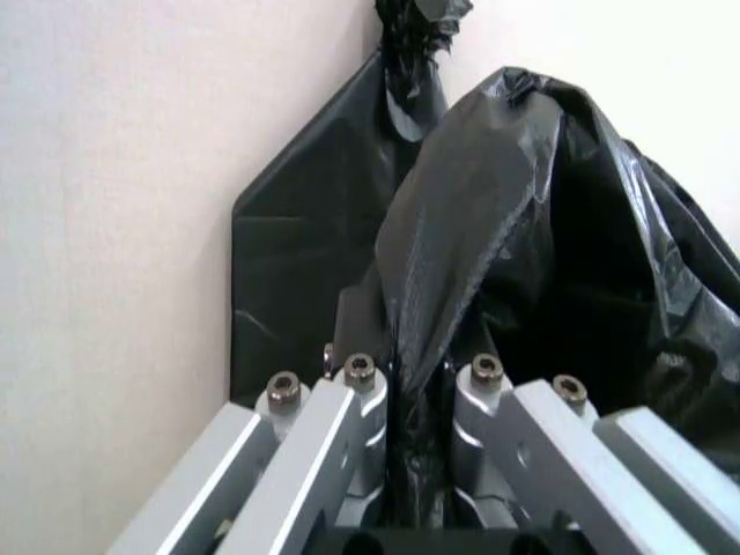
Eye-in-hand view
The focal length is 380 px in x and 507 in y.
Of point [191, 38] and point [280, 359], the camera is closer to point [191, 38].
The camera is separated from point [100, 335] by 28.3 centimetres.
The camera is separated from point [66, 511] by 30.3 centimetres.
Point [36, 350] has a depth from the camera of 26.4 centimetres.
